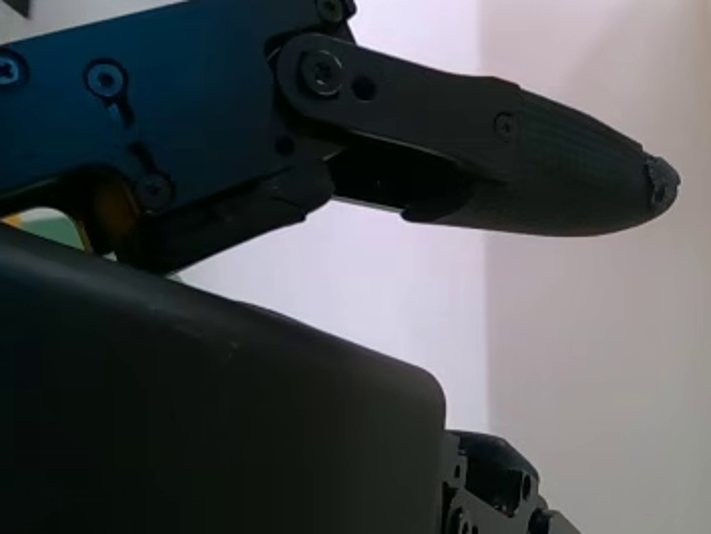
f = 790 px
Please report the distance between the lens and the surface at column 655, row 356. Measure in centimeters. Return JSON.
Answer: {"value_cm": 70.6}
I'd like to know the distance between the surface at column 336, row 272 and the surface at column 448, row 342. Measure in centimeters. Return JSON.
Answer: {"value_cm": 20.8}
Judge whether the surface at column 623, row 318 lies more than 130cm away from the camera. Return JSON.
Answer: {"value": false}
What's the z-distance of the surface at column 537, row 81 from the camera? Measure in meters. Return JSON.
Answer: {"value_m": 0.815}
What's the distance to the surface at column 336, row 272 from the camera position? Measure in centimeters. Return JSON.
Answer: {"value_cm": 45.9}
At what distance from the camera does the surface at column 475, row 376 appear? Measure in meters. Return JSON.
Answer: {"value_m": 0.700}
